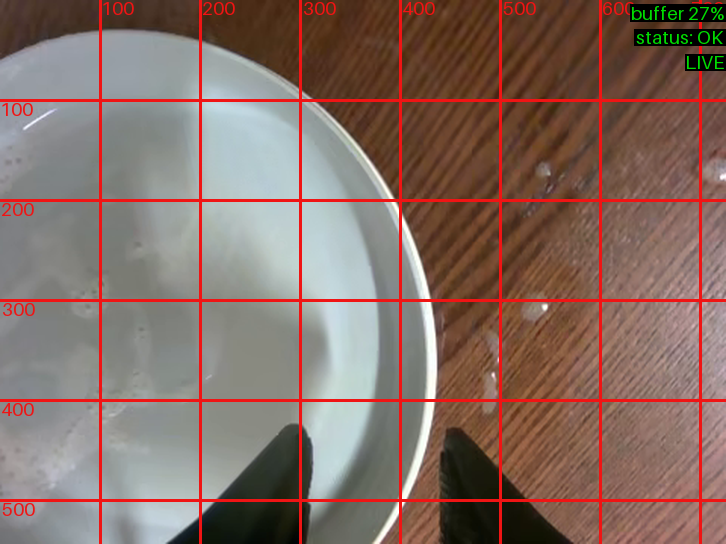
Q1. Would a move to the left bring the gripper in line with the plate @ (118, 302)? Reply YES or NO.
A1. YES

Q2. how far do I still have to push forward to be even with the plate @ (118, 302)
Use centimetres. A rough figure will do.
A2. 7 centimetres

